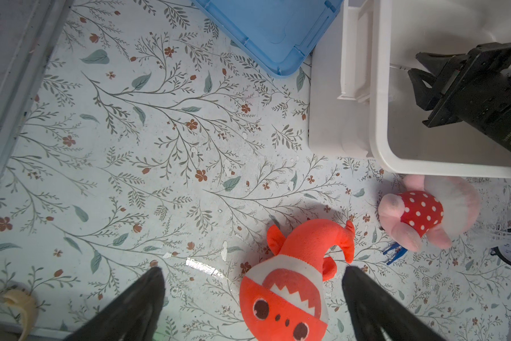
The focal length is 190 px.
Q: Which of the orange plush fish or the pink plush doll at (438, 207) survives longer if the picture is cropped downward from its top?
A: the orange plush fish
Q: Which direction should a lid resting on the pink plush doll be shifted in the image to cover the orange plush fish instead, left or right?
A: left
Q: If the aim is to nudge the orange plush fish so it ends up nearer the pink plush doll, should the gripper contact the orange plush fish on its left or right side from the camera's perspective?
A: left
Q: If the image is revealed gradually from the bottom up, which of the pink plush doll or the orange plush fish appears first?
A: the orange plush fish
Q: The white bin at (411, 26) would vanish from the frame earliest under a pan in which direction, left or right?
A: left
